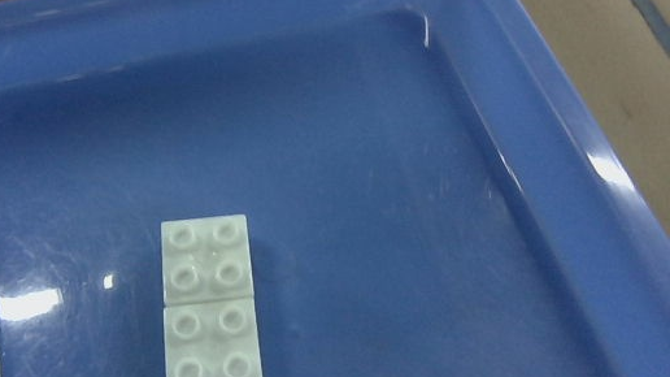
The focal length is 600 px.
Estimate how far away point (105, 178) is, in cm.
25.8
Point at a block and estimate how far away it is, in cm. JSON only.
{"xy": [212, 350], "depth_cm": 20.8}
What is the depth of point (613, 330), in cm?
21.7
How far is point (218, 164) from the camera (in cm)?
26.1
